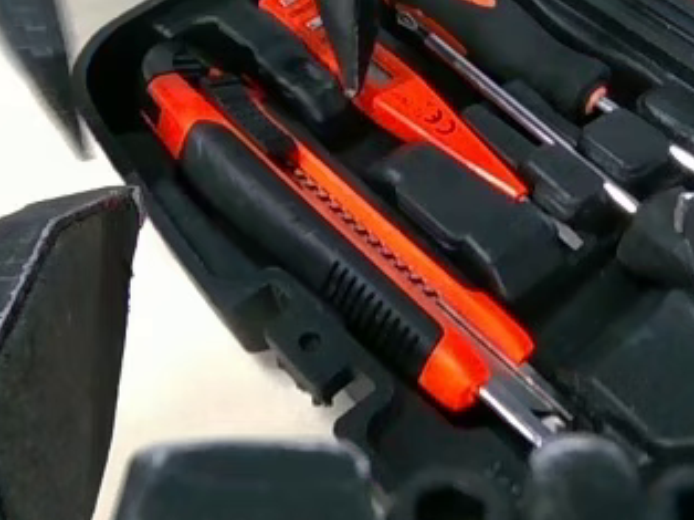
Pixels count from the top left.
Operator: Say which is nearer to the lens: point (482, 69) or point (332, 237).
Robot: point (332, 237)
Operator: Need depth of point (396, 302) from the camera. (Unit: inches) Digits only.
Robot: 7.7
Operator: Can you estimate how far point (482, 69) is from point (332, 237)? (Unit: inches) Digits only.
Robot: 3.2
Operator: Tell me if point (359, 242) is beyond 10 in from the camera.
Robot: no
